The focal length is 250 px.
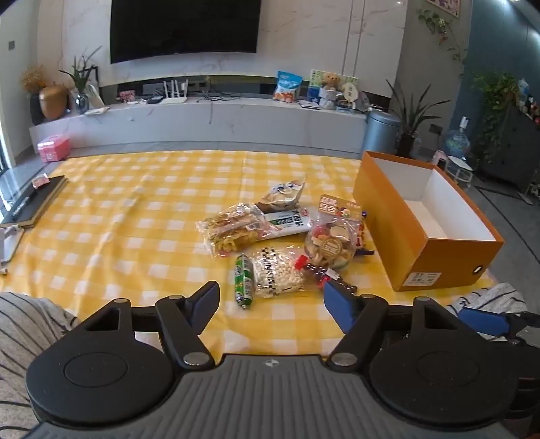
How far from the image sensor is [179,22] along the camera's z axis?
4.252 feet

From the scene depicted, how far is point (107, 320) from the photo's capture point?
0.252 feet

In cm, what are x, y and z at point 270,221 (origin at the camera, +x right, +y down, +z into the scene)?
(-0.2, -0.8, 44.7)

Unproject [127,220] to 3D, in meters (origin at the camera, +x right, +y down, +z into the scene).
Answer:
(-0.281, -0.011, 0.436)

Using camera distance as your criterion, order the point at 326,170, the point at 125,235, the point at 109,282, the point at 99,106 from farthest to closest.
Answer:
1. the point at 99,106
2. the point at 326,170
3. the point at 125,235
4. the point at 109,282

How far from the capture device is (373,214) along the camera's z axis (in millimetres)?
464

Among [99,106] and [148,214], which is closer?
[148,214]

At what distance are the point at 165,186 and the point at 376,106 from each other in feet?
6.138

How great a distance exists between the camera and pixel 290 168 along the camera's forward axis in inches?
25.73

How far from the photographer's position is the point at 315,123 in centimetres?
173.9

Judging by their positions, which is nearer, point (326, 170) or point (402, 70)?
point (326, 170)

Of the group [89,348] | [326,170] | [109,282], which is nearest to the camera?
[89,348]

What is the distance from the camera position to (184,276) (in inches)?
13.93

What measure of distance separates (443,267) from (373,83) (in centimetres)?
197.1

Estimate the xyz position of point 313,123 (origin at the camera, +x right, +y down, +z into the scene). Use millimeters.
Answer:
(308, -754, 1734)

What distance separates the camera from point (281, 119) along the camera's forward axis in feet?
5.621

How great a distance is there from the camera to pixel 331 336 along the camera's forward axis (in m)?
0.300

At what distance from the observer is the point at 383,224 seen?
0.418m

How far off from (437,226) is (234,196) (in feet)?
1.580

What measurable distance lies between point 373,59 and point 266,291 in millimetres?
2099

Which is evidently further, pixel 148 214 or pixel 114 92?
pixel 114 92

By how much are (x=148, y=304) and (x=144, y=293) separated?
0.020 metres

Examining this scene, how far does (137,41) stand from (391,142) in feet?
6.833
